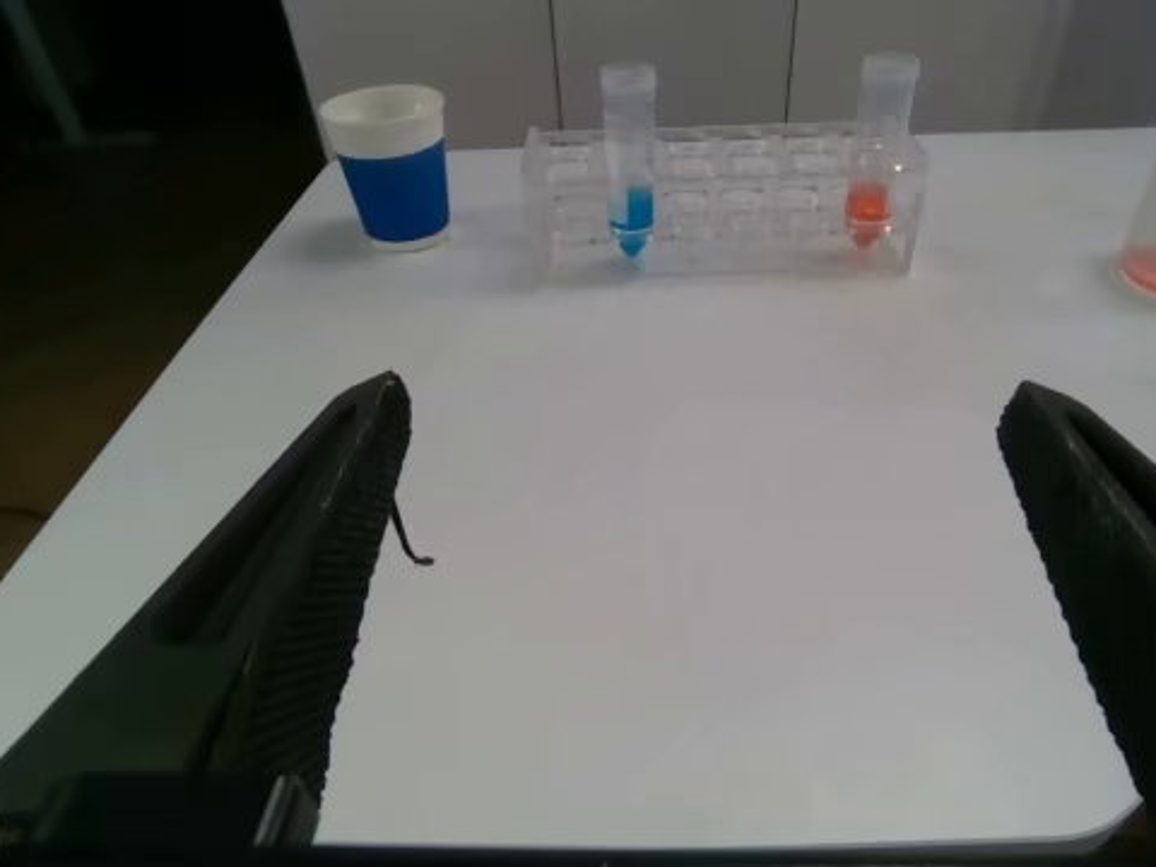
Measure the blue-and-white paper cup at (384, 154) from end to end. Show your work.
Actual size ≈ 10.6 cm
Endpoints: (380, 88), (390, 249)
Apparent size = √((390 - 380)² + (249 - 88)²) = 161 px
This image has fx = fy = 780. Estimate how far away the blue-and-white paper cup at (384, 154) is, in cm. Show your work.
Depth = focal length × actual size / apparent size = 780 × 10.6 / 161 = 51.4 cm
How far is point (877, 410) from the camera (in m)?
0.386
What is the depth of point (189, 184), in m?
2.527
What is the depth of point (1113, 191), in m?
0.570
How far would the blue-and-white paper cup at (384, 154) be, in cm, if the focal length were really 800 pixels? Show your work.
Depth = focal length × actual size / apparent size = 800 × 10.6 / 161 = 52.7 cm
